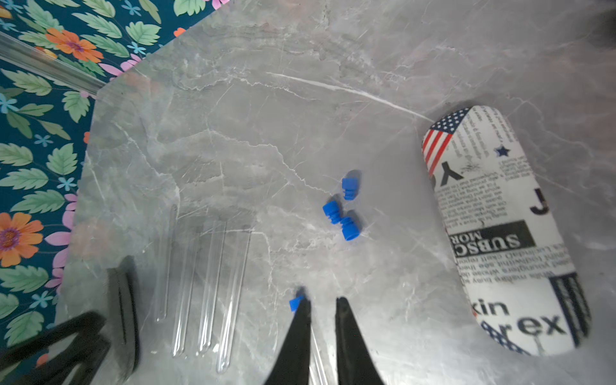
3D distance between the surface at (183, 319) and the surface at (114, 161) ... 0.380 m
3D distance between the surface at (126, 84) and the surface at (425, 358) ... 0.731 m
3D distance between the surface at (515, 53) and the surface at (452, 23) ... 0.064 m
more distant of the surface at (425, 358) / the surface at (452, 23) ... The surface at (452, 23)
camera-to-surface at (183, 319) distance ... 0.296 m
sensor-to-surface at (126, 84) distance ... 0.510 m
